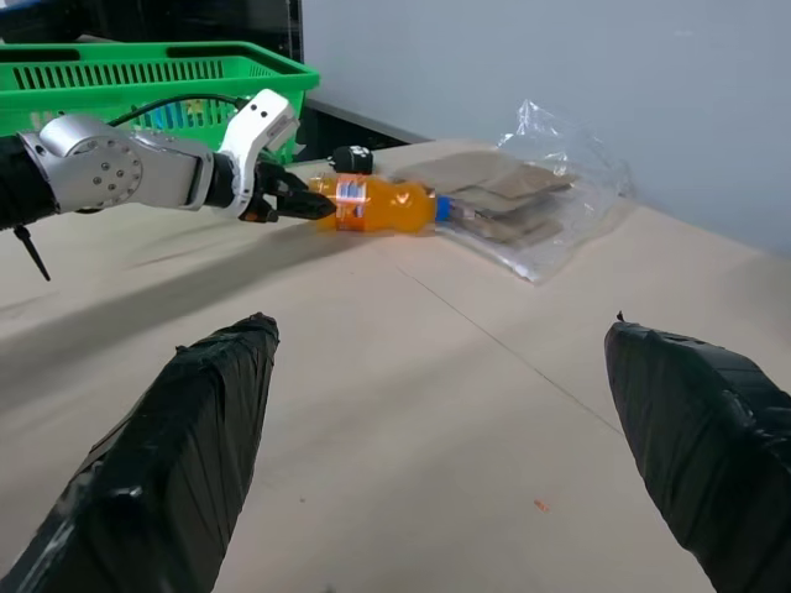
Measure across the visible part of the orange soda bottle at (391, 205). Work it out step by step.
Real size ≈ 12.2 cm
Endpoints: (334, 201), (448, 209)
Apparent size = √((448 - 334)² + (209 - 201)²) = 114 px
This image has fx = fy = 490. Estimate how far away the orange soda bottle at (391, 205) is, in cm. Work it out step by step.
Depth = focal length · real size / apparent size = 490 · 12.2 / 114 = 52.4 cm
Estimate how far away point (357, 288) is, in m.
0.44
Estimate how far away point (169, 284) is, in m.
0.43
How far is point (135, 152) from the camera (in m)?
0.34
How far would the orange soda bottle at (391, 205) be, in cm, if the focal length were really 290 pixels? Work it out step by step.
Depth = focal length · real size / apparent size = 290 · 12.2 / 114 = 31.0 cm
